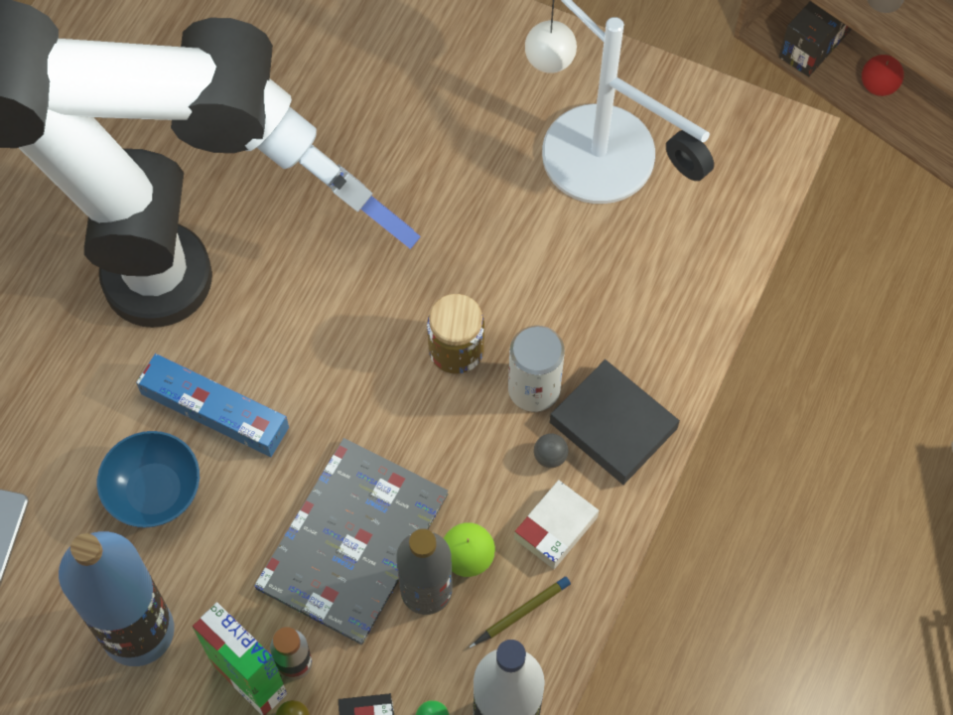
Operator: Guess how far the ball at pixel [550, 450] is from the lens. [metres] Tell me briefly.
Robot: Roughly 2.14 m from the viewpoint.
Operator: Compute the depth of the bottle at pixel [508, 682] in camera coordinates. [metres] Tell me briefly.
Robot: That's 1.81 m.
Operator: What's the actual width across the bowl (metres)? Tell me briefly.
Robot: 0.12 m wide.
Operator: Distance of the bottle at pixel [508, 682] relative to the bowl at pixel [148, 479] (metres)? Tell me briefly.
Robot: They're about 0.59 m apart.
